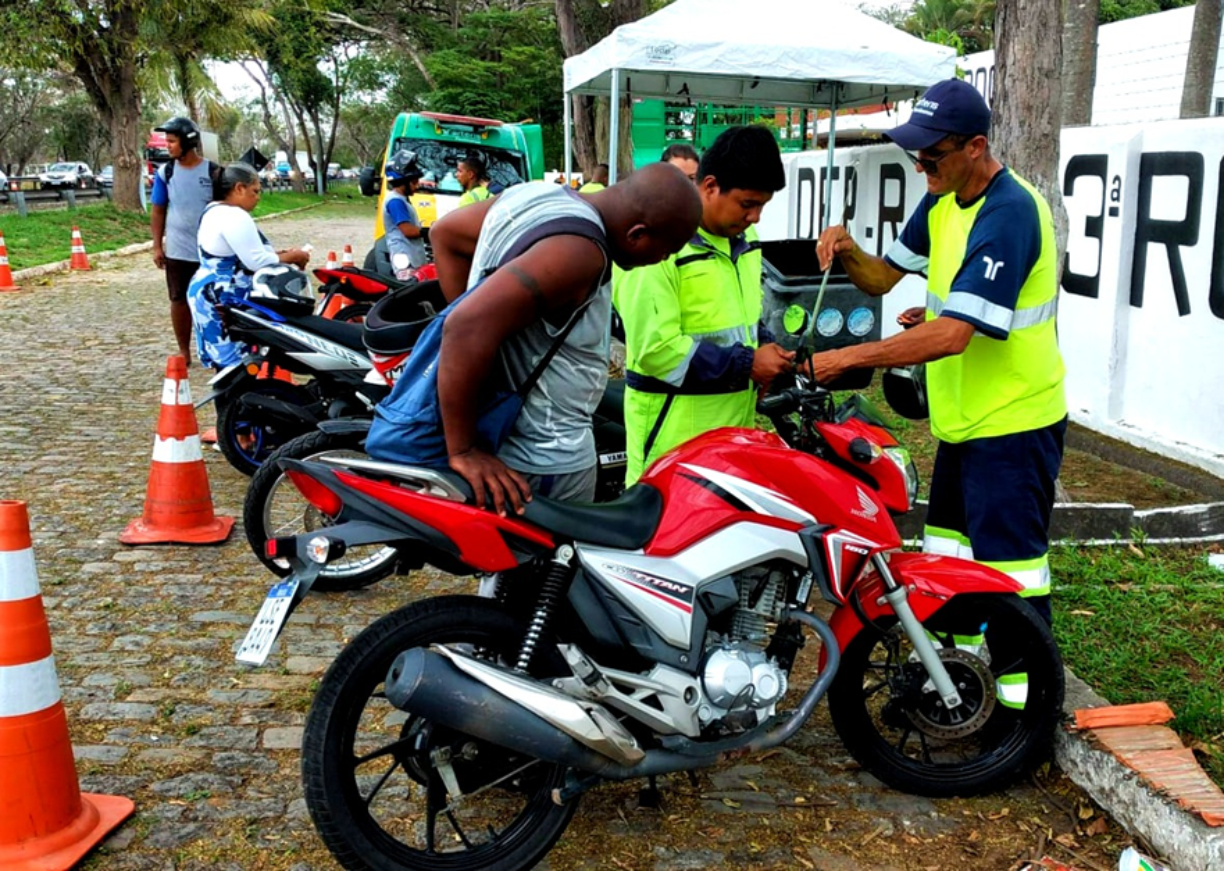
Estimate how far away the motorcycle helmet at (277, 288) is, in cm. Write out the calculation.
Endpoints: (248, 297), (314, 297)
True span ≈ 34.2 cm
Apparent span = 314 - 248 = 66 px
Focal length ≈ 1090 px
Distance from the camera = focal length × true span / apparent span = 1090 × 34.2 / 66 = 564.8 cm
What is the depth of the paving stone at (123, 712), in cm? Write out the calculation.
Endpoints: (80, 710), (157, 712)
True span ≈ 25.4 cm
Apparent span = √((157 - 80)² + (712 - 710)²) = 77 px
Distance from the camera = focal length × true span / apparent span = 1090 × 25.4 / 77 = 359.6 cm
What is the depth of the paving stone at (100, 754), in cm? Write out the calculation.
Endpoints: (73, 750), (126, 755)
True span ≈ 16.2 cm
Apparent span = √((126 - 73)² + (755 - 750)²) = 53 px
Distance from the camera = focal length × true span / apparent span = 1090 × 16.2 / 53 = 333.2 cm
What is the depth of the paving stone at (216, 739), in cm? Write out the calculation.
Endpoints: (183, 742), (258, 743)
True span ≈ 23.4 cm
Apparent span = √((258 - 183)² + (743 - 742)²) = 75 px
Distance from the camera = focal length × true span / apparent span = 1090 × 23.4 / 75 = 340.1 cm
